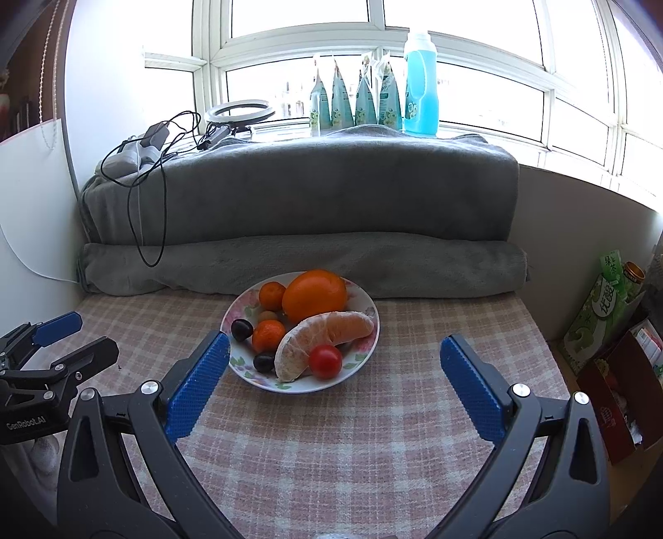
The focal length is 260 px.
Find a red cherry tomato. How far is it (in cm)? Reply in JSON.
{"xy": [325, 362], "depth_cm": 21.1}
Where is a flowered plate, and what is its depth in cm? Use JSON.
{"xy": [365, 299], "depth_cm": 29.8}
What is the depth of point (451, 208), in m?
0.316
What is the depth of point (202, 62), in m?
0.708
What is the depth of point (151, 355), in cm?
26.0
